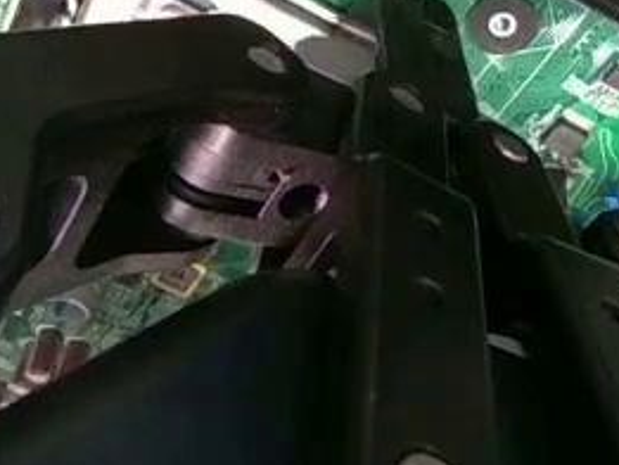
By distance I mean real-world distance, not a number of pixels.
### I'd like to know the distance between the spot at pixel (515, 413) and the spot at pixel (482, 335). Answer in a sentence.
A string stretched from the spot at pixel (515, 413) to the spot at pixel (482, 335) would measure 0.8 centimetres.

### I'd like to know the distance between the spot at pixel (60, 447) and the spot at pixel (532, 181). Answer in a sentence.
A string stretched from the spot at pixel (60, 447) to the spot at pixel (532, 181) would measure 7.4 centimetres.

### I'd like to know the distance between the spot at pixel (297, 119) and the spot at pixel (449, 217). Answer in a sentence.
A string stretched from the spot at pixel (297, 119) to the spot at pixel (449, 217) would measure 2.8 centimetres.

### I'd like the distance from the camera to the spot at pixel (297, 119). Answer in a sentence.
The camera is separated from the spot at pixel (297, 119) by 11.6 centimetres.

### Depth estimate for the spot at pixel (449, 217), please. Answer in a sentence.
The z-distance from the camera to the spot at pixel (449, 217) is 9.8 centimetres.

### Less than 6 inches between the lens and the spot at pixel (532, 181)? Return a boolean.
True

